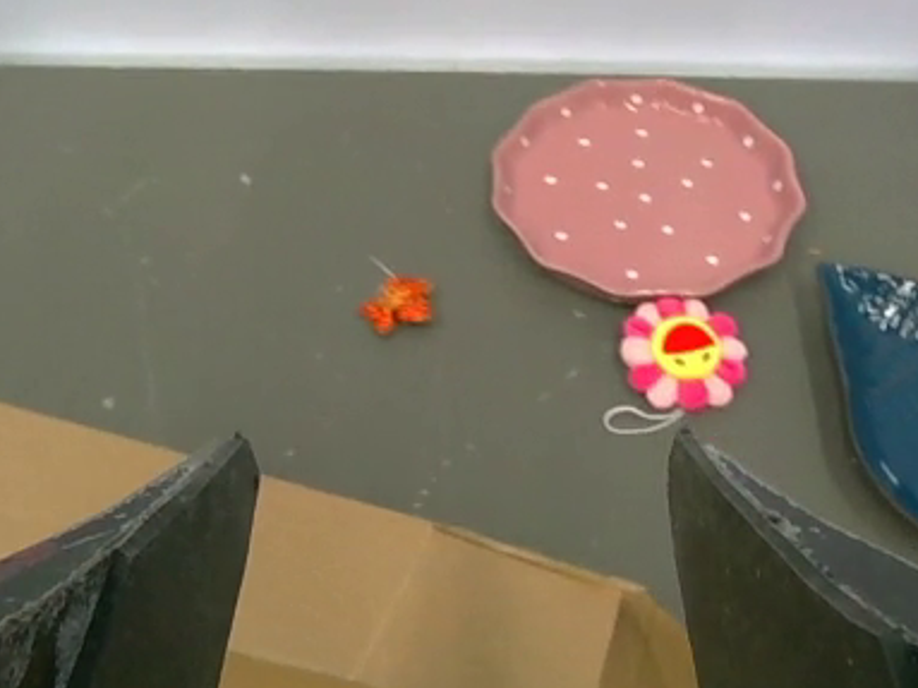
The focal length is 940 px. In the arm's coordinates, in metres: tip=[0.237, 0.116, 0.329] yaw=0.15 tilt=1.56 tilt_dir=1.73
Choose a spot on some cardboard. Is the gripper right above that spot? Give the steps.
Cardboard: pixel (466, 667)
Going straight down, the gripper lands at: (481, 676)
Offset right in the image: about -0.004 m
Offset up in the image: about 0.002 m
Image right, in the arm's axes = (cos(yaw), sin(yaw)) = (cos(0.15), sin(0.15)) = (0.989, 0.149)
Image up, in the arm's axes = (-sin(yaw), cos(yaw)) = (-0.149, 0.989)
Move = offset right * image right + offset up * image up = -0.004 * (0.989, 0.149) + 0.002 * (-0.149, 0.989) = (-0.004, 0.001) m
New position = tip + move = (0.237, 0.116) + (-0.004, 0.001) = (0.233, 0.117) m
Distance to move = sqrt((-0.004)^2 + 0.001^2) = 0.004 m
Lined up (within 0.02 m)? 0.004 < 0.02, so yes
